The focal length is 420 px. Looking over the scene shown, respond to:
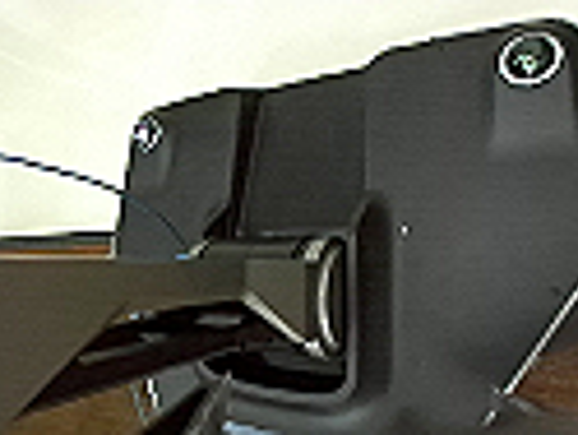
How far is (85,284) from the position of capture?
0.207 metres

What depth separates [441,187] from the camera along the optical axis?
44.1 centimetres

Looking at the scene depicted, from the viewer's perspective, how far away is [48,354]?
0.191m

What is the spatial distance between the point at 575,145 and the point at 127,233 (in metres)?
0.605

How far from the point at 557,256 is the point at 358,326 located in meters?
0.202

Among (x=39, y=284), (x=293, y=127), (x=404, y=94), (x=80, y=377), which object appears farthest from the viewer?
(x=293, y=127)

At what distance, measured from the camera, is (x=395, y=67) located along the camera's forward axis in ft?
1.599

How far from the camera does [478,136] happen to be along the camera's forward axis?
17.08 inches

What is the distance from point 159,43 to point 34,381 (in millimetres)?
1037

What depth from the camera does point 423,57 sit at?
1.556ft

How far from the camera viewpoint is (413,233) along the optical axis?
446 mm

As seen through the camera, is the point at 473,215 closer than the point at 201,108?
Yes

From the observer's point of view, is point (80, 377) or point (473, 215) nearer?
point (80, 377)

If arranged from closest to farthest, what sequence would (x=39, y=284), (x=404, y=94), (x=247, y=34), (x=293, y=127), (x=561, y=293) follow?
1. (x=39, y=284)
2. (x=561, y=293)
3. (x=404, y=94)
4. (x=293, y=127)
5. (x=247, y=34)

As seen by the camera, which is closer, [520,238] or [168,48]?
[520,238]

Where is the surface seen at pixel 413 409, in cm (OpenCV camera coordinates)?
(12.4, 19.1, 41.4)

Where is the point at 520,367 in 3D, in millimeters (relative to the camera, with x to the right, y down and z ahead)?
(212, 138, 380)

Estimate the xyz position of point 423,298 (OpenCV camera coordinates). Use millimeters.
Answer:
(139, 84, 432)

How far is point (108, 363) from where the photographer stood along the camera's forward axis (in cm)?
24.8

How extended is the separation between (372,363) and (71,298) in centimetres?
32.6

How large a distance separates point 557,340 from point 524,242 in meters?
0.091

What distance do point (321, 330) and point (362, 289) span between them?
8.7 centimetres

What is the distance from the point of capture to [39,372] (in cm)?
18.8
